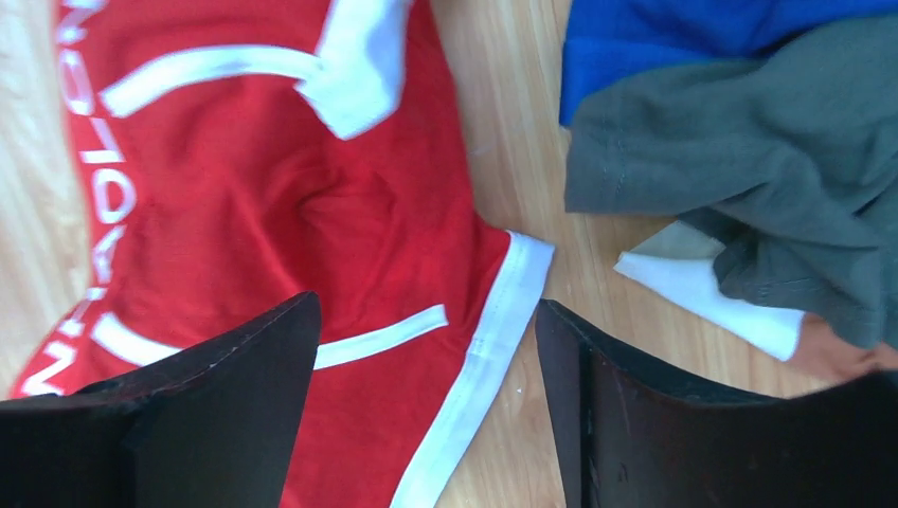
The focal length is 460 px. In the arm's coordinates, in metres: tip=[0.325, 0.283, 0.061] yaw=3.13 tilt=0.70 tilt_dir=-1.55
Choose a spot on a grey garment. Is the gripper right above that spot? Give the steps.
Grey garment: at (743, 145)
Spot straight below the gripper: (432, 282)
Error right in the image ≈ 0.086 m
Error up in the image ≈ 0.050 m
Image right, in the arm's axes = (cos(yaw), sin(yaw)) = (cos(3.13), sin(3.13)) = (-1.000, 0.012)
Image up, in the arm's axes = (-sin(yaw), cos(yaw)) = (-0.012, -1.000)
Move = error right * image right + error up * image up = 0.086 * (-1.000, 0.012) + 0.050 * (-0.012, -1.000) = (-0.087, -0.049) m
Goal = tip + move = (0.325, 0.283) + (-0.087, -0.049) = (0.238, 0.234) m
Length of the move = sqrt((-0.087)^2 + (-0.049)^2) = 0.100 m
Lined up (within 0.02 m)? 0.100 >= 0.02, so no
